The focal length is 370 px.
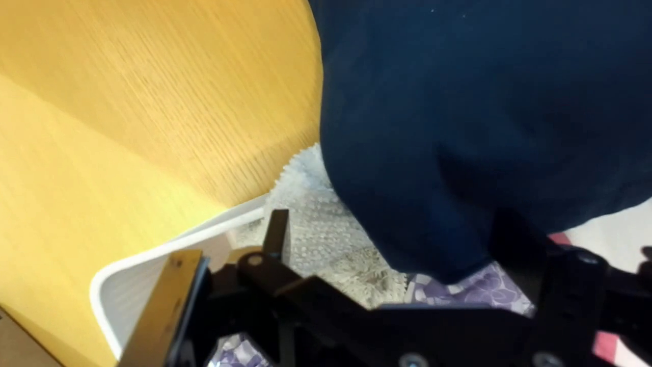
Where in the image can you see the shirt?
(432,127)

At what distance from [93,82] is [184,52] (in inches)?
4.34

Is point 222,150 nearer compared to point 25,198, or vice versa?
point 222,150

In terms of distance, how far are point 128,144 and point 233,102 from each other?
0.129m

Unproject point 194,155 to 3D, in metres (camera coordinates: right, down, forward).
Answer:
(-0.135, -0.030, 0.383)

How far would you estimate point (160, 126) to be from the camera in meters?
0.384

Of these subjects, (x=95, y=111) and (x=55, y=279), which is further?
(x=55, y=279)

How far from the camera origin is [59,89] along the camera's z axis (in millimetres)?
402

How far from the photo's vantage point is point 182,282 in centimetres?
10.1

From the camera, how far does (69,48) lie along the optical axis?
0.391 meters

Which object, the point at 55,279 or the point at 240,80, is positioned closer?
the point at 240,80

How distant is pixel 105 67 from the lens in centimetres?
38.5

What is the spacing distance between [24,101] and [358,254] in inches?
16.59

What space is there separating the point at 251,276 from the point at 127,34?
14.39 inches

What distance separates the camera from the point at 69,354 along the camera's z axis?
46.6 cm

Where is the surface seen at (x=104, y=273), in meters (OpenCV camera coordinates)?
(-0.135, 0.054, 0.227)

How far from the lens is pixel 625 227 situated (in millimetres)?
310

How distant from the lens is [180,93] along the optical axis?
1.224 ft
